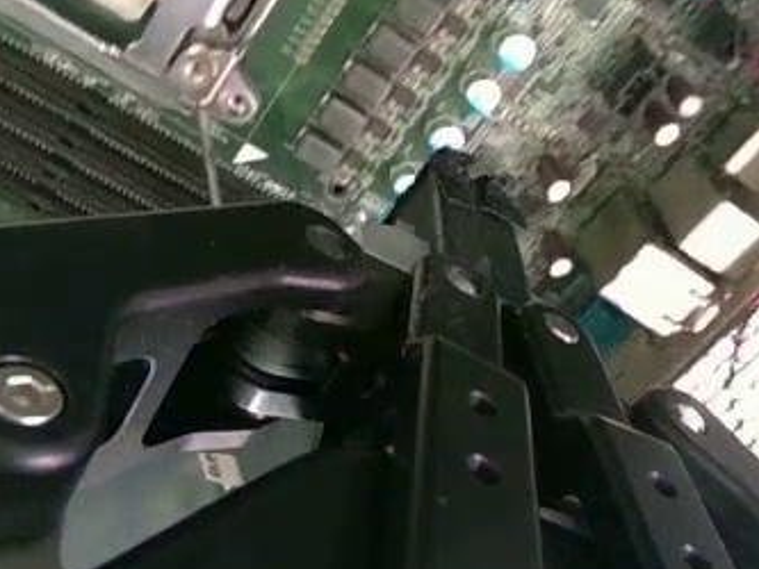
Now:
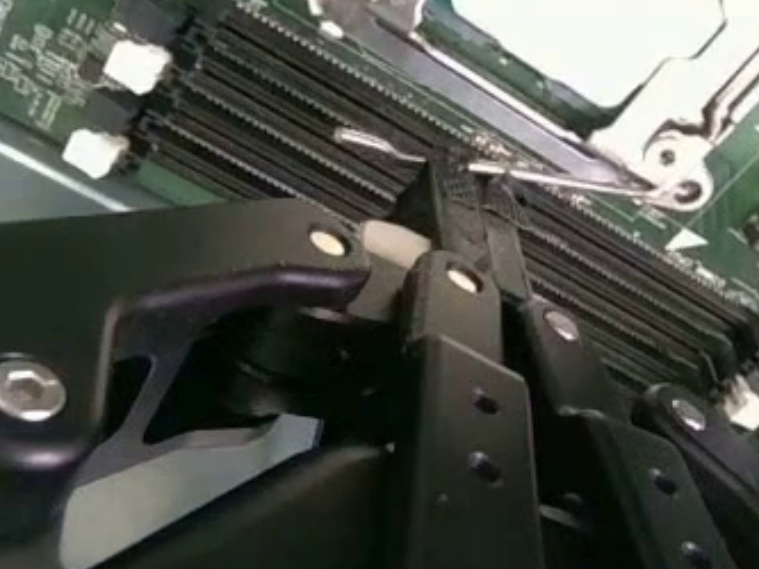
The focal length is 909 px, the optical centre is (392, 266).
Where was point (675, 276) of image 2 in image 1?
[247, 189]
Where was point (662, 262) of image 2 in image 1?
[233, 176]
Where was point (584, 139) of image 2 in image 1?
[123, 52]
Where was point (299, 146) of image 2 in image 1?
out of view
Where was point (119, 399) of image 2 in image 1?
on the gripper
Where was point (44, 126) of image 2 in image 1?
out of view
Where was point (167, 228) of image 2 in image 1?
on the gripper
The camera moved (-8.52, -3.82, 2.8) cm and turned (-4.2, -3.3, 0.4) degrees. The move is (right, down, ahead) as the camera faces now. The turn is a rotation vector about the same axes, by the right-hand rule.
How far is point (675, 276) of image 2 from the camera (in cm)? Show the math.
Same point in image 1: (247, 189)
Lens distortion: small
Without the rotation = (247, 189) rotated by (4.2, 3.3, -0.4) degrees = (298, 123)
Parallax in x = 298 - 675 = -377 px
Pixels from centre = 298 - 392 = -94 px
Depth = (focal length × move right - pixels from centre × move ahead) / parallax = (909 × (-8.52) - (-94) × 2.8) / (-377) = (-7744.68 - (-263.2)) / (-377) = -7481.48 / (-377) = 19.8 cm
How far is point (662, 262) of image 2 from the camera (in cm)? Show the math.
Same point in image 1: (233, 176)
Lens distortion: small
Without the rotation = (233, 176) rotated by (4.2, 3.3, -0.4) degrees = (284, 110)
Parallax in x = 284 - 662 = -378 px
Pixels from centre = 284 - 392 = -108 px
Depth = (focal length × move right - pixels from centre × move ahead) / parallax = (909 × (-8.52) - (-108) × 2.8) / (-378) = (-7744.68 - (-302.4)) / (-378) = -7442.28 / (-378) = 19.7 cm
